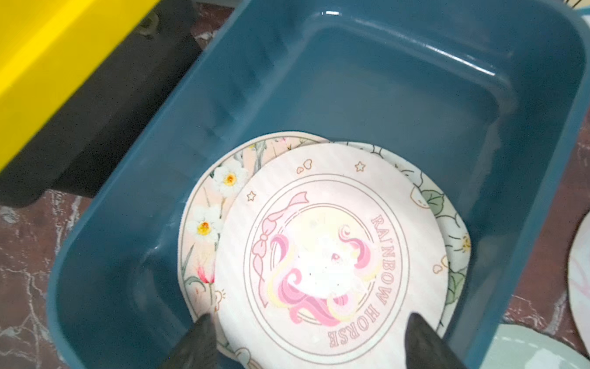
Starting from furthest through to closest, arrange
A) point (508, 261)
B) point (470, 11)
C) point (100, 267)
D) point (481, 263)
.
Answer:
1. point (100, 267)
2. point (470, 11)
3. point (481, 263)
4. point (508, 261)

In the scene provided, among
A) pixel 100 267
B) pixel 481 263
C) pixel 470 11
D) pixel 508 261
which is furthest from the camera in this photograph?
pixel 100 267

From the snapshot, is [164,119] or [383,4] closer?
[164,119]

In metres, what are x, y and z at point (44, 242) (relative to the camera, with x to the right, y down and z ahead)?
(-0.252, 0.053, 0.313)

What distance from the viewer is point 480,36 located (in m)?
0.223

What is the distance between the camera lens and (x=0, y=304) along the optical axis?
30.5 cm

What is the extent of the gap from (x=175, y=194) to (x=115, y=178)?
5.9cm

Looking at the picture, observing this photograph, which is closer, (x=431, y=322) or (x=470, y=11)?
(x=431, y=322)

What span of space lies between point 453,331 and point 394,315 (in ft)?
0.127

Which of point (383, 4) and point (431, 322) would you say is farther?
point (383, 4)

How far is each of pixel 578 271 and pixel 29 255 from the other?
476 millimetres

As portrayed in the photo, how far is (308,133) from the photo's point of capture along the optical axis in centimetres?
27.0

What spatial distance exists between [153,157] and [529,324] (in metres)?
0.297

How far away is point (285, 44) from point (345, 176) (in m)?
0.144

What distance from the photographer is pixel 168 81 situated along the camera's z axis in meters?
0.225

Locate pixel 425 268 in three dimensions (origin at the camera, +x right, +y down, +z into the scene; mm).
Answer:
(89, 53, 202)

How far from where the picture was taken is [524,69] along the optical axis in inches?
8.44

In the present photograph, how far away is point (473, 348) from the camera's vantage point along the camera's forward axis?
5.79 inches

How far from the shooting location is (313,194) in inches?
9.56

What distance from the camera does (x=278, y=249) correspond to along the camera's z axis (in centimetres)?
23.9

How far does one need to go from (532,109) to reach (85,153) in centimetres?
32.6

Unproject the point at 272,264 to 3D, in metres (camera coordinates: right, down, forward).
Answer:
(-0.017, 0.057, 0.238)

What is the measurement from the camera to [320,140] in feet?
0.854
